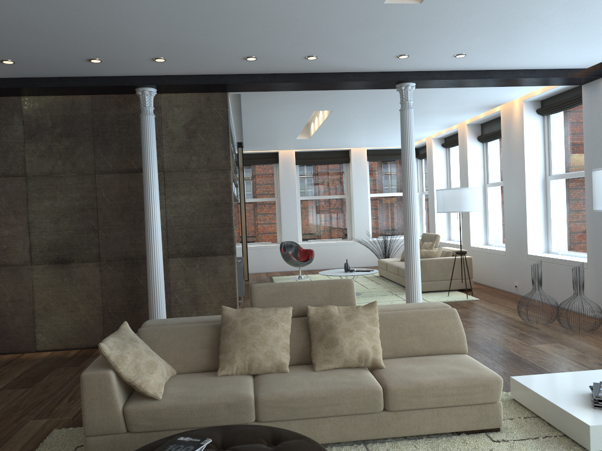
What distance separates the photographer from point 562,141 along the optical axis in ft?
24.8

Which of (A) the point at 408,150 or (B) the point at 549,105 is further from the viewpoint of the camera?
(B) the point at 549,105

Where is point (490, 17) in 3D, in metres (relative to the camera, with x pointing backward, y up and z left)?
(-4.29, 1.71, -1.56)

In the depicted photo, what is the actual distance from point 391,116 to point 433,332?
18.3ft

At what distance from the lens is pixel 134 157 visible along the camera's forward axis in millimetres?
5992

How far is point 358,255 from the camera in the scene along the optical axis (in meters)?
13.2

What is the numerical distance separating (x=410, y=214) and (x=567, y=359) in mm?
2180

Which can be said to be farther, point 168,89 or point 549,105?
point 549,105

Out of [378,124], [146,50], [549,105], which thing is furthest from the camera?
[378,124]

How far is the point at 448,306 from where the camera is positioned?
13.2ft

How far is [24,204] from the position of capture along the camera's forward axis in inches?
231

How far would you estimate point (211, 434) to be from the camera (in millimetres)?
2643

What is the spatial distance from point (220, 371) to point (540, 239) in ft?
20.3

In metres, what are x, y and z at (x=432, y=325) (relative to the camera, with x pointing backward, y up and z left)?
(-3.83, -0.74, -0.97)

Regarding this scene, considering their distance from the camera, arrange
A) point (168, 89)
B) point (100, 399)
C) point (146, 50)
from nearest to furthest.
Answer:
point (100, 399) → point (146, 50) → point (168, 89)

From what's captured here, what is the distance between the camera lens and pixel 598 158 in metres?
6.25

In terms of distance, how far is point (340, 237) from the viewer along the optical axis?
13.5m

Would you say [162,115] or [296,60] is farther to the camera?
[162,115]

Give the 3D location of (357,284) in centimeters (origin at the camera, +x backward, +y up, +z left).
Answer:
(-1009, -114, -110)

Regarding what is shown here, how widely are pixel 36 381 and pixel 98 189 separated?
2185 mm

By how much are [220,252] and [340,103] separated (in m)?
2.88

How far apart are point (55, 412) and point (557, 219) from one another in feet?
22.8

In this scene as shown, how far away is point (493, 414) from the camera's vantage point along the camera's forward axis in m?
3.28
